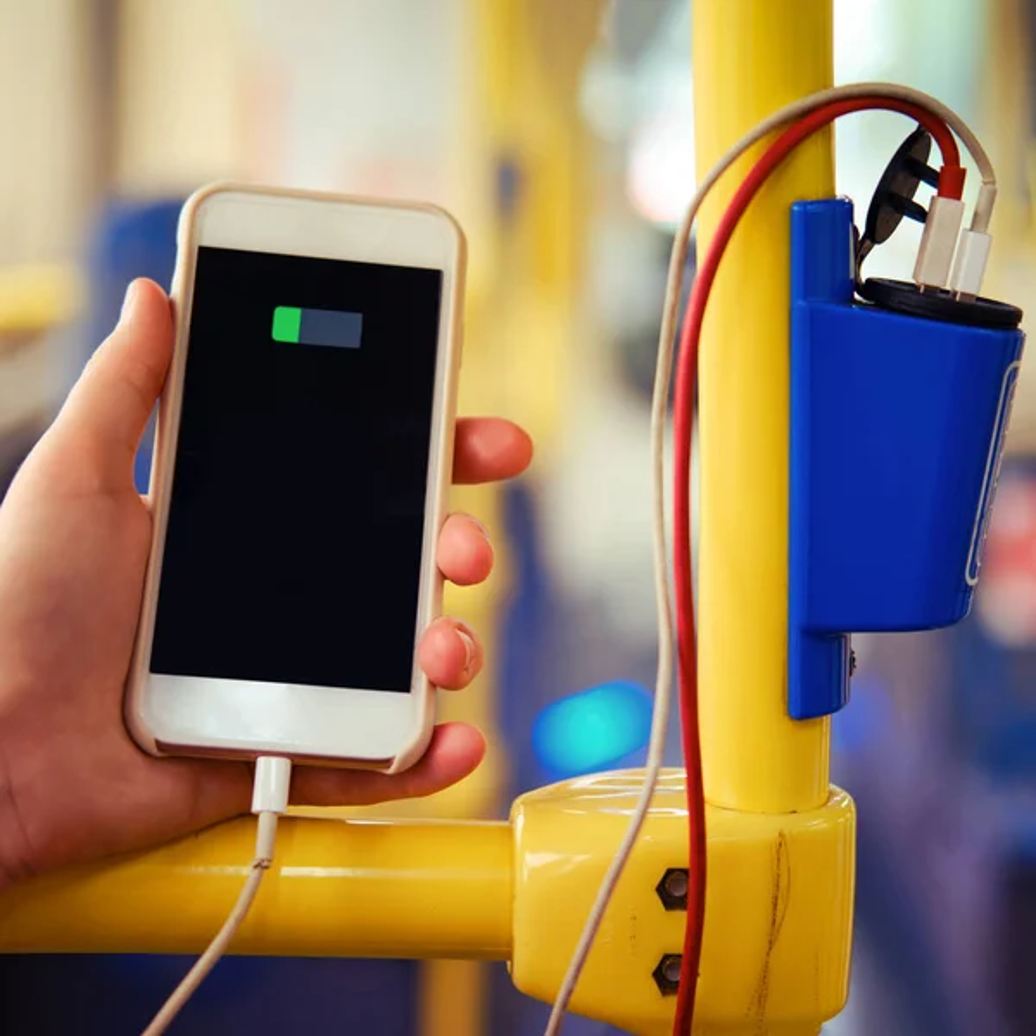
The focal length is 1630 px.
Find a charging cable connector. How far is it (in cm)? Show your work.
Pixel: (938, 244)
Endpoints: (928, 287), (950, 199)
Span in pixels = √((950 - 928)² + (287 - 199)²) = 91 px
Physical span ≈ 2.4 cm
Depth = focal length × physical span / span in pixels = 1630 × 2.4 / 91 = 43.0 cm
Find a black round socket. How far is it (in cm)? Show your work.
Pixel: (940, 304)
Endpoints: (857, 289), (1021, 322)
Span in pixels = √((1021 - 857)² + (322 - 289)²) = 167 px
Physical span ≈ 4.3 cm
Depth = focal length × physical span / span in pixels = 1630 × 4.3 / 167 = 42.0 cm
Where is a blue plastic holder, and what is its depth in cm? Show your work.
Pixel: (881, 458)
Endpoints: (840, 707), (850, 204)
Span in pixels = √((850 - 840)² + (707 - 204)²) = 503 px
Physical span ≈ 13.3 cm
Depth = focal length × physical span / span in pixels = 1630 × 13.3 / 503 = 43.1 cm
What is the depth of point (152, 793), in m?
0.48
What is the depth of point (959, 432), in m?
0.43
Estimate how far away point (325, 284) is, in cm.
50.4
